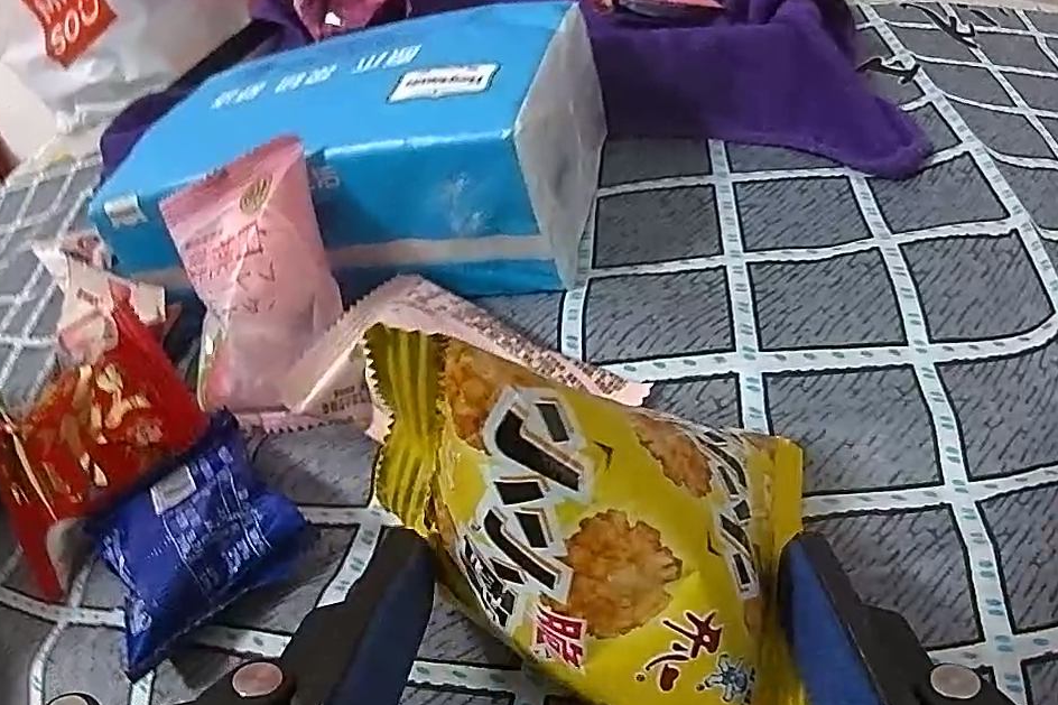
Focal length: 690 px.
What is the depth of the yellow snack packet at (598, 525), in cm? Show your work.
True size ~ 4.3 cm
Opposite edges: (551, 677), (634, 409)
Size in pixels = sqrt((634 - 551)**2 + (677 - 409)**2) = 281 px
Distance = focal length * true size / size in pixels = 690 * 4.3 / 281 = 10.6 cm
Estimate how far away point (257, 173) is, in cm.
15.0
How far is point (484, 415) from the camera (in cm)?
10.0
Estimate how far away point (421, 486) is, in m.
0.11
